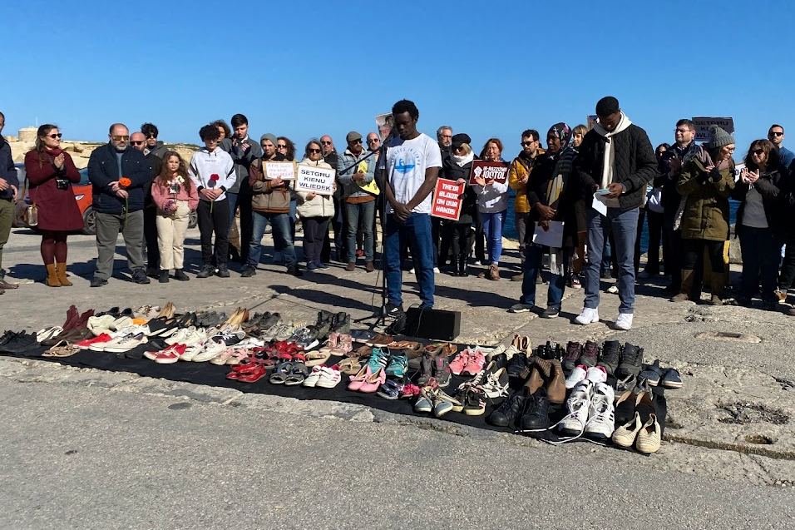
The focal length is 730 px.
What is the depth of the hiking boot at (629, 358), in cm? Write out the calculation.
Edge pixels: (631, 343), (622, 379)
Physical size across the line of sight ≈ 28.2 cm
Size in pixels = √((631 - 622)² + (379 - 343)²) = 37 px
Distance from the camera = focal length × physical size / size in pixels = 730 × 28.2 / 37 = 556.4 cm
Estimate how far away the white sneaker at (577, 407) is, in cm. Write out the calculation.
Edge pixels: (587, 379), (568, 435)
Physical size across the line of sight ≈ 36.8 cm
Size in pixels = √((587 - 568)² + (435 - 379)²) = 59 px
Distance from the camera = focal length × physical size / size in pixels = 730 × 36.8 / 59 = 455.3 cm
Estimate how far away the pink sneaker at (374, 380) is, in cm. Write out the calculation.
Edge pixels: (383, 368), (361, 392)
Physical size across the line of sight ≈ 23.3 cm
Size in pixels = √((383 - 361)² + (392 - 368)²) = 33 px
Distance from the camera = focal length × physical size / size in pixels = 730 × 23.3 / 33 = 515.4 cm
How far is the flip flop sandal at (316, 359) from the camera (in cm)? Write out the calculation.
Edge pixels: (305, 360), (331, 355)
Physical size across the line of sight ≈ 21.2 cm
Size in pixels = √((331 - 305)² + (360 - 355)²) = 26 px
Distance from the camera = focal length × physical size / size in pixels = 730 × 21.2 / 26 = 595.2 cm
